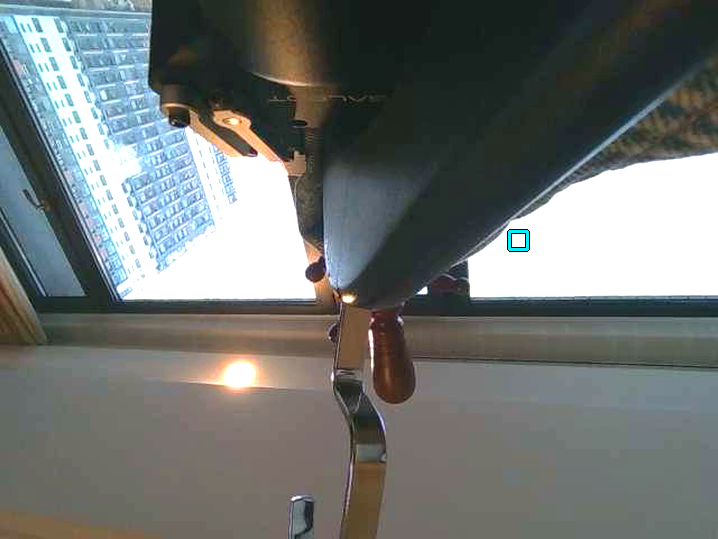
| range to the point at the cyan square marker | 138 centimetres |
